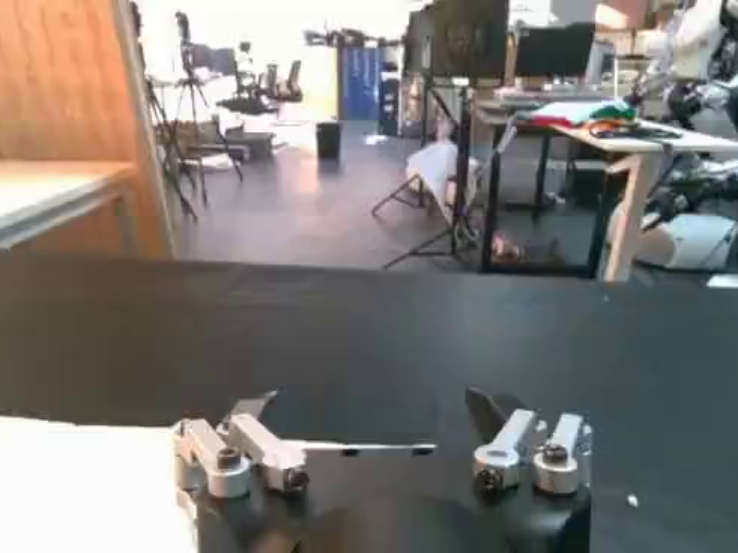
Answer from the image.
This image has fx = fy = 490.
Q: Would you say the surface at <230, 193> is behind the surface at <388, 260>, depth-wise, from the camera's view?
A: Yes
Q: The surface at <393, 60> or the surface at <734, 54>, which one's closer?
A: The surface at <734, 54>
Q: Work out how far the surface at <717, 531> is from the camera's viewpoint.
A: 0.27 metres
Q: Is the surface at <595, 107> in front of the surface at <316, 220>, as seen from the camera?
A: Yes
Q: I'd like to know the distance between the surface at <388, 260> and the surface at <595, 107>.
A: 1.33 metres
